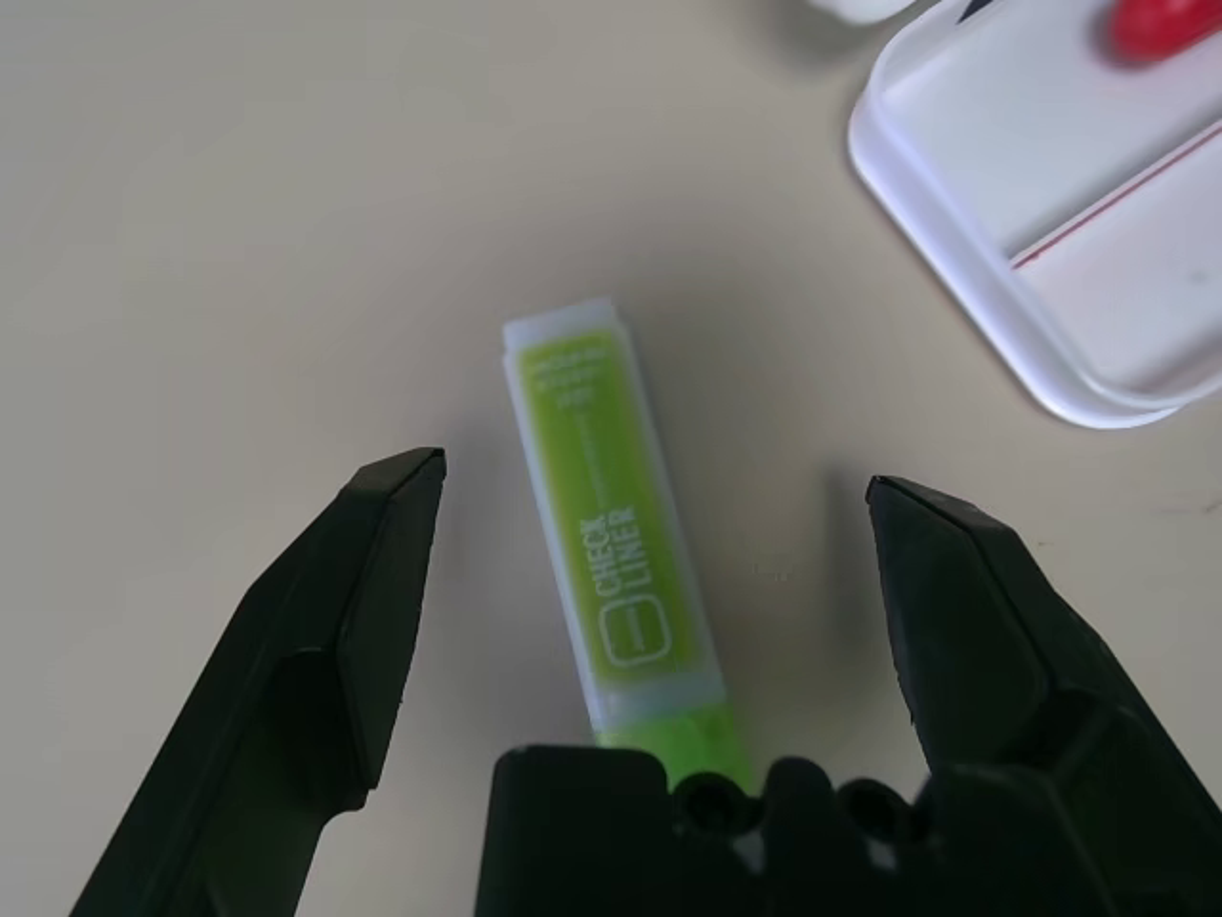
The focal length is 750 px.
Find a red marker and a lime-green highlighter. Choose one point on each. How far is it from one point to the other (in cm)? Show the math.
Red marker: pixel (1152, 29), depth: about 13.5 cm
Lime-green highlighter: pixel (631, 593), depth: about 13.3 cm
Gap in the image plane: about 13.9 cm
Depth gap = 13.5 - 13.3 = 0.2 cm
Straight-line distance = sqrt(gap in the image plane^2 + depth gap^2) = sqrt(13.9^2 + 0.2^2) = 13.9 cm
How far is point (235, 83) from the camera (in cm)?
16.6
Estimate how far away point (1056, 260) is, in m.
0.139
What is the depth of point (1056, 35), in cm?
14.0
